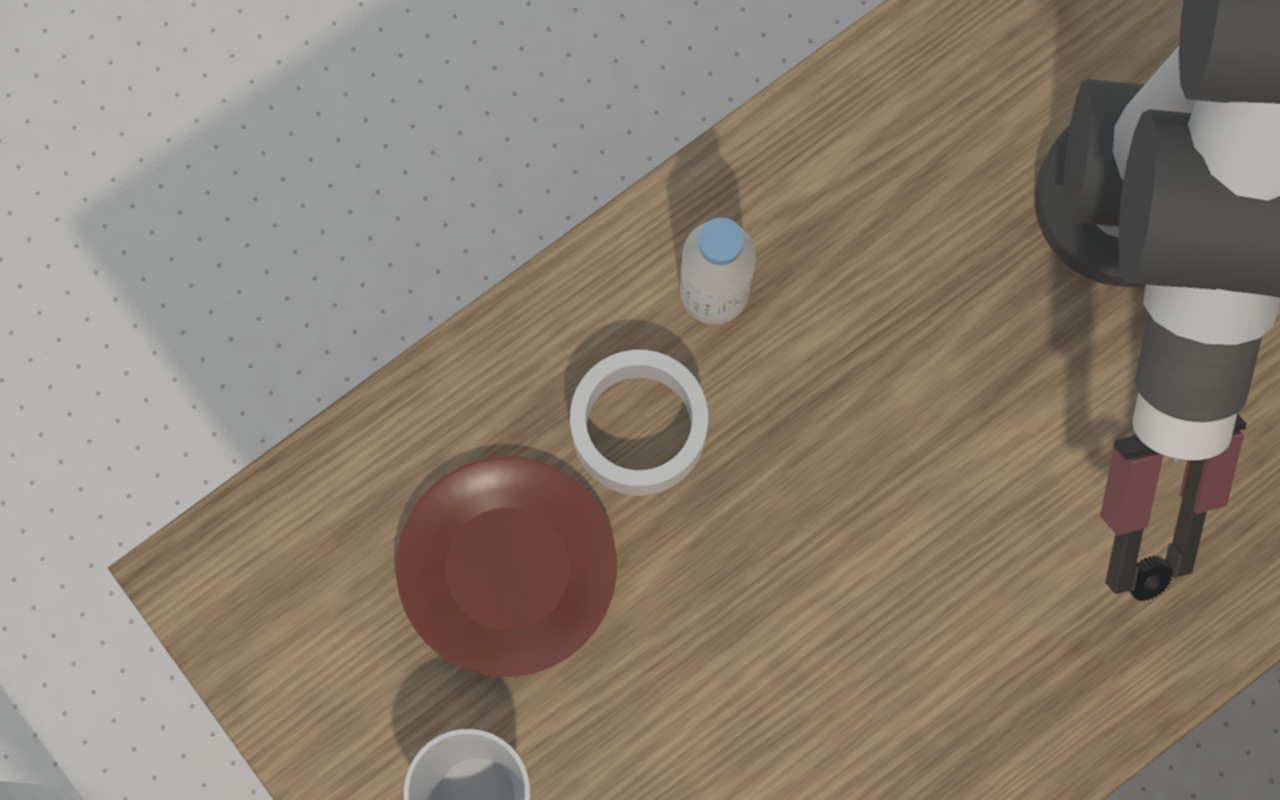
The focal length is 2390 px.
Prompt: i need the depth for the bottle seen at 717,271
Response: 1.63 meters.

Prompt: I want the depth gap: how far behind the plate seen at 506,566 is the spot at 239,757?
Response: 0.77 meters.

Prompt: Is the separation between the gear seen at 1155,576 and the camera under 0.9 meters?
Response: No.

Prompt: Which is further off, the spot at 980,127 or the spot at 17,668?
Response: The spot at 17,668.

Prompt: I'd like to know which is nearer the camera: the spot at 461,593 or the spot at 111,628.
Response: The spot at 461,593.

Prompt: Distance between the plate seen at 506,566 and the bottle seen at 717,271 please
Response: 0.27 meters.

